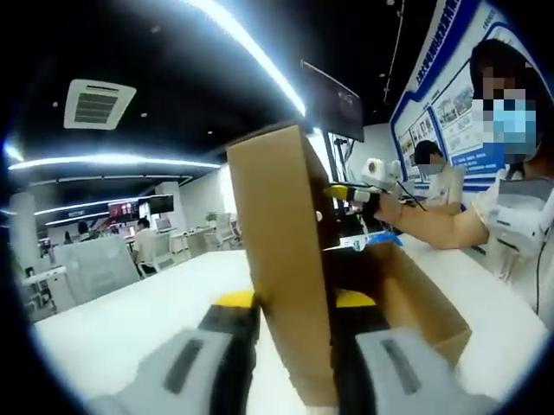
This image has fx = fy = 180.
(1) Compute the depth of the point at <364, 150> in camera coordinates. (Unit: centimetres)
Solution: 414.8 centimetres.
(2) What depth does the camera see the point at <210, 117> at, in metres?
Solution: 2.675 metres.
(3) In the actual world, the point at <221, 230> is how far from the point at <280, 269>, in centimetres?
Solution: 345.6 centimetres.
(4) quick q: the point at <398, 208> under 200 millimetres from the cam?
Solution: No.
